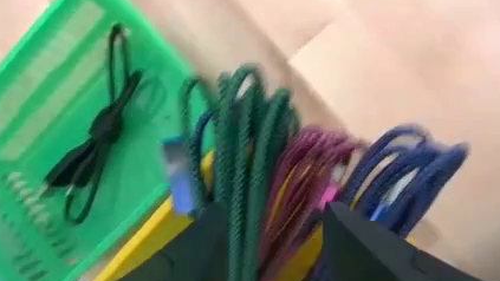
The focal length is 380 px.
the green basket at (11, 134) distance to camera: 9.3 inches
